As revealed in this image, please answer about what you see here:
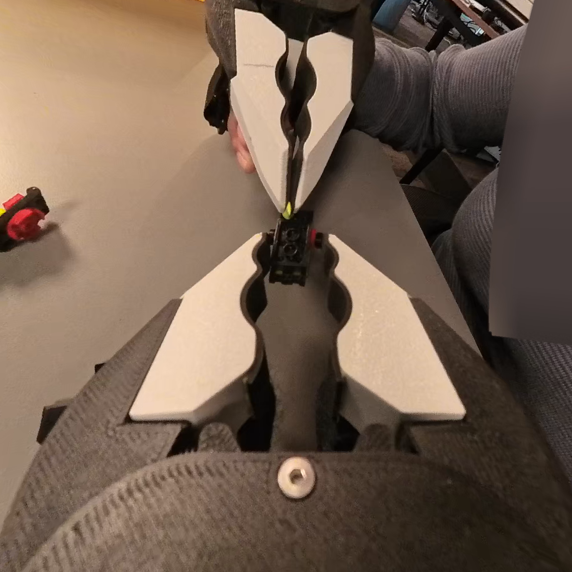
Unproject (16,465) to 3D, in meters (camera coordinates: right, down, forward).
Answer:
(-0.090, 0.060, 0.113)

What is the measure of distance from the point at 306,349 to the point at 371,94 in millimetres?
272

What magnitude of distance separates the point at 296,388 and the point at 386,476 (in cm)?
11.4

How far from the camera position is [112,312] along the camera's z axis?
0.148 m

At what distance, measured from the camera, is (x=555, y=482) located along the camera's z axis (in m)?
0.054

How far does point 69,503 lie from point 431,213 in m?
0.578

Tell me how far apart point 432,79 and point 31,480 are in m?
0.423

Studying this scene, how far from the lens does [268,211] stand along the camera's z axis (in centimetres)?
21.9

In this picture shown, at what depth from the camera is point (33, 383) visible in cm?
12.6

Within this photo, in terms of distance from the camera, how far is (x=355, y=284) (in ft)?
0.326

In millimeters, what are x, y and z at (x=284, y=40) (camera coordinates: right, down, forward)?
(-1, -122, 146)

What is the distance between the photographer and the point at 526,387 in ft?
0.705

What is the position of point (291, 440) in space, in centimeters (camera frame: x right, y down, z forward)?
(0.3, 7.2, 15.1)

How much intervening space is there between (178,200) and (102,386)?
146mm

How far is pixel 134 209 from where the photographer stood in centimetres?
17.9

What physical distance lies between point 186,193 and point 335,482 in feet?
0.615

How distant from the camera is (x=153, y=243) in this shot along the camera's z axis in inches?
6.82

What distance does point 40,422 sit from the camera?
11.7 cm
